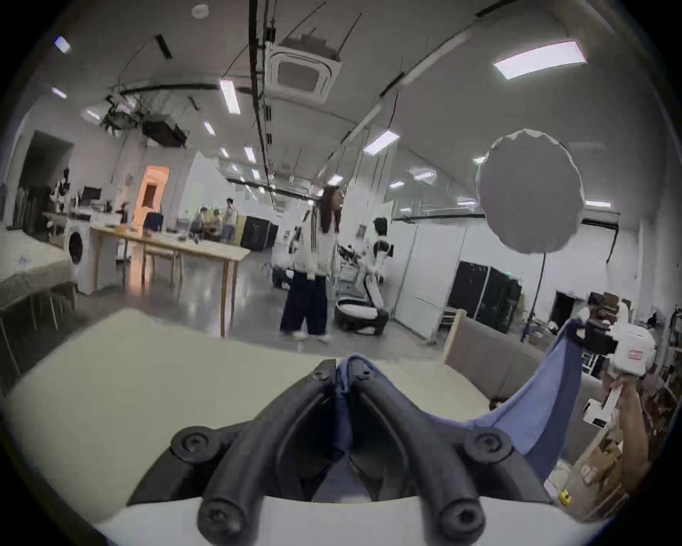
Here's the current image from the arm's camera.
Check which of pixel (x=476, y=324) and pixel (x=309, y=108) is farther from the camera. Answer in JSON. -> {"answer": "pixel (x=309, y=108)"}
Please report the distance between the lens and pixel (x=343, y=112). Use cm. Answer in JSON. -> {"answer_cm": 455}
the depth at pixel (x=252, y=326), in cm? Answer in JSON. -> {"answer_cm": 202}
Find the distance between pixel (x=455, y=272) and the camera. Use cm. Answer in JSON. -> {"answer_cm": 255}
I'm trying to figure out if pixel (x=425, y=282) or pixel (x=322, y=344) is closer to the camera. Which? Answer in JSON. -> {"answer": "pixel (x=322, y=344)"}
